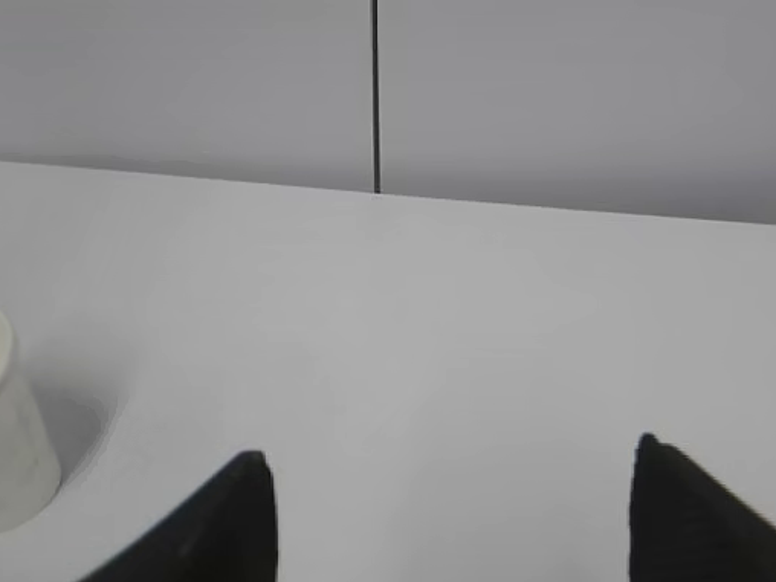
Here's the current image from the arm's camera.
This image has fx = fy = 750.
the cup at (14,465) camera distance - 31.9 centimeters
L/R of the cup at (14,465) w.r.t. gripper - Left
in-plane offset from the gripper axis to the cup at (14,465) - Left: 18.2 centimeters / down: 10.7 centimeters
